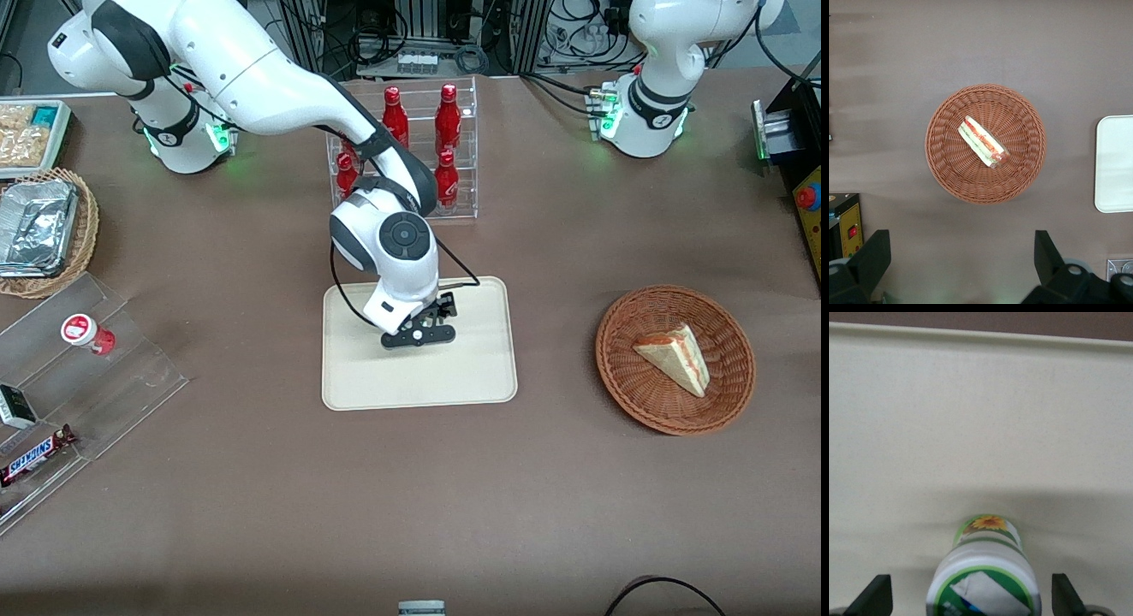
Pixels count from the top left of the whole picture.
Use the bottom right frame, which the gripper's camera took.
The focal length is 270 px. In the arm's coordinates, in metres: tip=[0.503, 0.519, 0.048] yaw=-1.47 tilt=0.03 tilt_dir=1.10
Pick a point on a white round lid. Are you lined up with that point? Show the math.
White round lid: pixel (983, 596)
Going straight down, the gripper lands at: (973, 576)
Error right in the picture ≈ 0.008 m
Error up in the picture ≈ 0.005 m, after correcting for the viewing angle (in raw pixels, the point is below the landing spot)
Picture right, in the arm's axes = (cos(yaw), sin(yaw)) = (cos(-1.47), sin(-1.47)) = (0.101, -0.995)
Picture up, in the arm's axes = (-sin(yaw), cos(yaw)) = (0.995, 0.101)
Move = error right × picture right + error up × picture up = 0.008 × (0.101, -0.995) + 0.005 × (0.995, 0.101) = (0.006, -0.007) m
Target = tip + move = (0.503, 0.519) + (0.006, -0.007) = (0.509, 0.512) m
Length of the move = √(0.006² + (-0.007)²) = 0.009 m
Lined up (within 0.02 m)? 0.009 < 0.02, so yes
